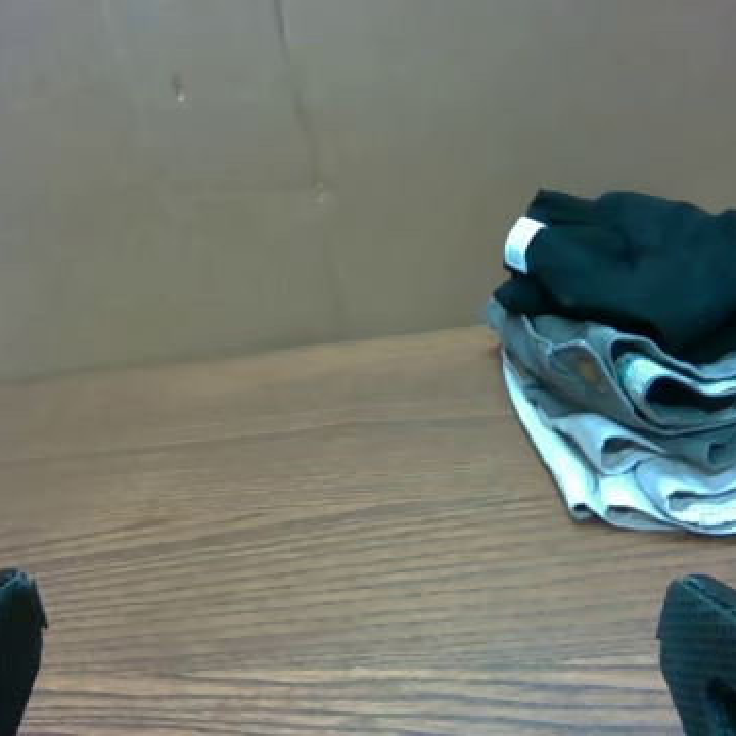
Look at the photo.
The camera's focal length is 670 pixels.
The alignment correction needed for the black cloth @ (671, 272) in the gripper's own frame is 180 millimetres right and 36 millimetres down.
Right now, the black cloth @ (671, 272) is 344 millimetres from the gripper tips.
